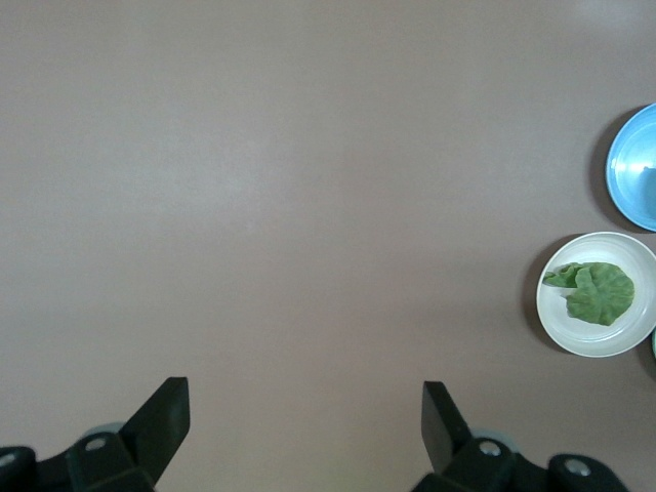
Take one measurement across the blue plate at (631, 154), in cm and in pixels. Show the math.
Actual span ≈ 15.1 cm
Edges: (630, 118), (630, 219)
Apparent span = 219 - 118 = 101 px
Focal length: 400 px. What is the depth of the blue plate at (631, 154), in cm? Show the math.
Depth = focal length × actual span / apparent span = 400 × 15.1 / 101 = 59.8 cm
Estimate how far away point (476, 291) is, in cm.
63.9
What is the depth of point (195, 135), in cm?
62.2
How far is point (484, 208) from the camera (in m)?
0.62
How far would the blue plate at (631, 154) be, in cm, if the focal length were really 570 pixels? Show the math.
Depth = focal length × actual span / apparent span = 570 × 15.1 / 101 = 85.2 cm
